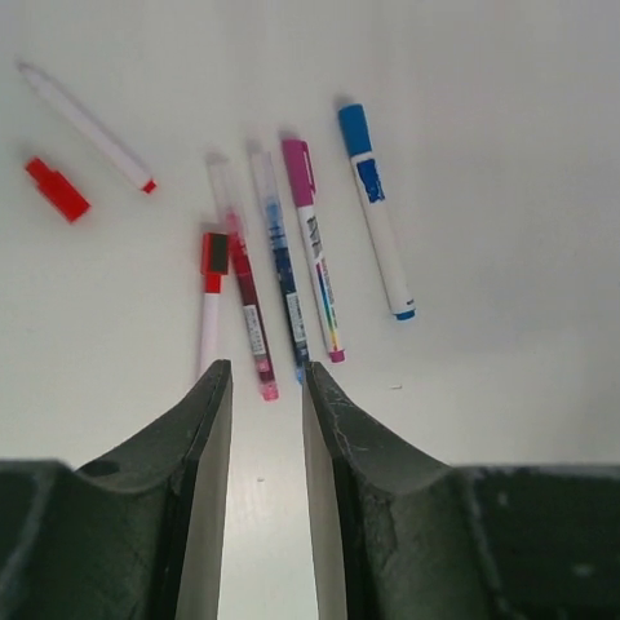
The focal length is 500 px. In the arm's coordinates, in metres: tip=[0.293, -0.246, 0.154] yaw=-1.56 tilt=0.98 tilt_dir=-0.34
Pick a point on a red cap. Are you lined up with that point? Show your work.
Red cap: pixel (53, 184)
Going straight down, the gripper lands at: (152, 351)
Gap right in the image ≈ -0.050 m
Gap up in the image ≈ 0.084 m
Image right, in the arm's axes = (cos(yaw), sin(yaw)) = (cos(-1.56), sin(-1.56)) = (0.011, -1.000)
Image up, in the arm's axes = (-sin(yaw), cos(yaw)) = (1.000, 0.011)
Move = gap right × image right + gap up × image up = -0.050 × (0.011, -1.000) + 0.084 × (1.000, 0.011) = (0.083, 0.051) m
Goal = tip + move = (0.293, -0.246) + (0.083, 0.051) = (0.376, -0.195) m
Distance to move = √(0.083² + 0.051²) = 0.097 m
Lined up (within 0.02 m)? 0.097 ≥ 0.02, so no
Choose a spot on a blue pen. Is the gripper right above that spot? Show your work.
Blue pen: pixel (260, 160)
Going straight down, the gripper lands at: (152, 351)
Gap right in the image ≈ 0.060 m
Gap up in the image ≈ 0.108 m
Image right, in the arm's axes = (cos(yaw), sin(yaw)) = (cos(-1.56), sin(-1.56)) = (0.011, -1.000)
Image up, in the arm's axes = (-sin(yaw), cos(yaw)) = (1.000, 0.011)
Move = gap right × image right + gap up × image up = 0.060 × (0.011, -1.000) + 0.108 × (1.000, 0.011) = (0.109, -0.059) m
Goal = tip + move = (0.293, -0.246) + (0.109, -0.059) = (0.402, -0.305) m
Distance to move = √(0.109² + (-0.059)²) = 0.124 m
Lined up (within 0.02 m)? 0.124 ≥ 0.02, so no
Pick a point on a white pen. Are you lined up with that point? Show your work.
White pen: pixel (48, 89)
Going straight down, the gripper lands at: (152, 351)
Gap right in the image ≈ -0.053 m
Gap up in the image ≈ 0.132 m
Image right, in the arm's axes = (cos(yaw), sin(yaw)) = (cos(-1.56), sin(-1.56)) = (0.011, -1.000)
Image up, in the arm's axes = (-sin(yaw), cos(yaw)) = (1.000, 0.011)
Move = gap right × image right + gap up × image up = -0.053 × (0.011, -1.000) + 0.132 × (1.000, 0.011) = (0.131, 0.054) m
Goal = tip + move = (0.293, -0.246) + (0.131, 0.054) = (0.424, -0.192) m
Distance to move = √(0.131² + 0.054²) = 0.142 m
Lined up (within 0.02 m)? 0.142 ≥ 0.02, so no
